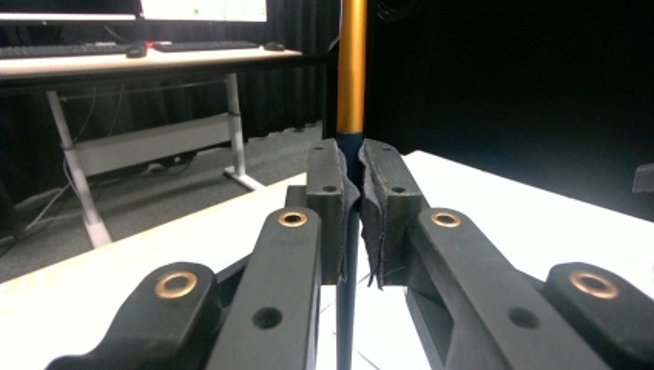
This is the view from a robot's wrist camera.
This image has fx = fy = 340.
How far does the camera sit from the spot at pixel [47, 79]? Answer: 0.80 m
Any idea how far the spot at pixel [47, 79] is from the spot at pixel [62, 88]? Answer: 0.04 m
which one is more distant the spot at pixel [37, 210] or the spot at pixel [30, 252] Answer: the spot at pixel [37, 210]
